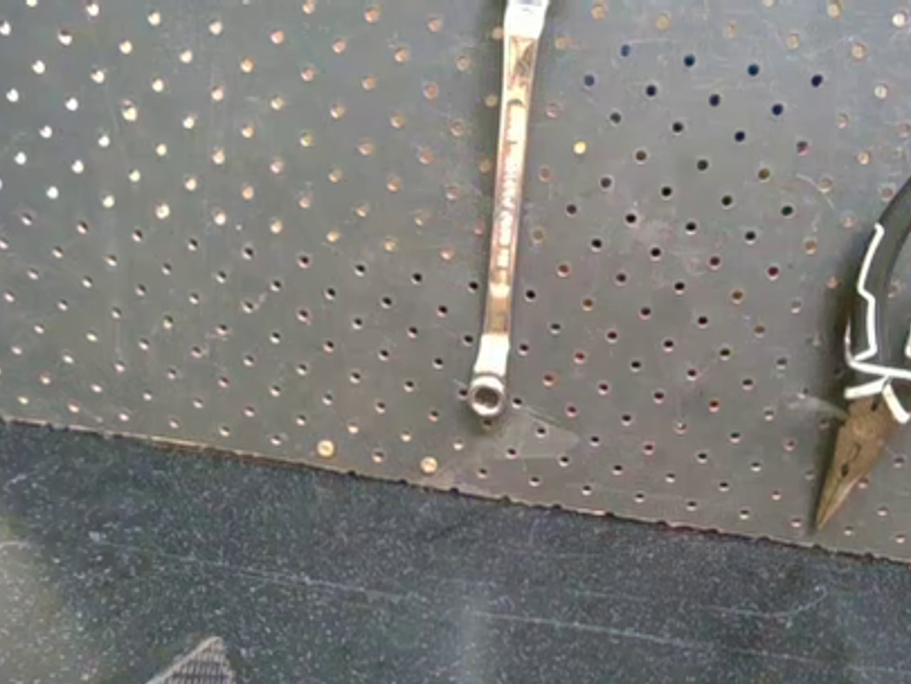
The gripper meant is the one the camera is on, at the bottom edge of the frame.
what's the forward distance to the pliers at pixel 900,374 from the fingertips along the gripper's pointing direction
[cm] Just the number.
20.6
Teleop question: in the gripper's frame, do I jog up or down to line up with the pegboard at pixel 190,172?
up
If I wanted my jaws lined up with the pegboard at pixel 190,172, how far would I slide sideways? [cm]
18.3 to the left
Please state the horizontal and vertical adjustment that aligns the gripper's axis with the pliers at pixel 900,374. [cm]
12.2 to the right / 4.5 down
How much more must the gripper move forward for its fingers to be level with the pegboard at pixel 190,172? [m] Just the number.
0.251
